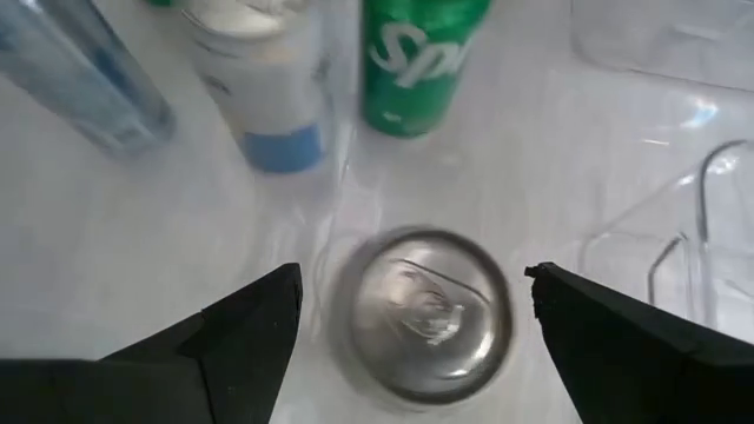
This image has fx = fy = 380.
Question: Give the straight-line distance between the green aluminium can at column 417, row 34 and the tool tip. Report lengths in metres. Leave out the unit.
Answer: 0.121

